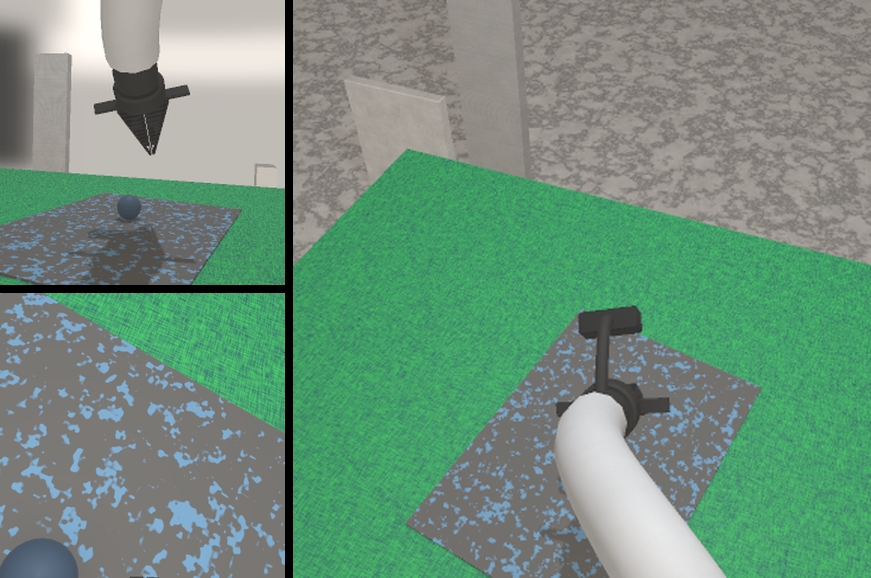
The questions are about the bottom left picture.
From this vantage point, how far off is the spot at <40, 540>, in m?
Somewhere near 0.180 m.
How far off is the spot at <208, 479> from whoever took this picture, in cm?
About 24.8 cm.
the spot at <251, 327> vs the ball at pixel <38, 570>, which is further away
I think the spot at <251, 327>.
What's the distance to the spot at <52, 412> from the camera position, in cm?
I'd estimate 24.0 cm.
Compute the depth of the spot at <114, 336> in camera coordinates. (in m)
0.278 m.
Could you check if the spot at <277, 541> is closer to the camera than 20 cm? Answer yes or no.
No.
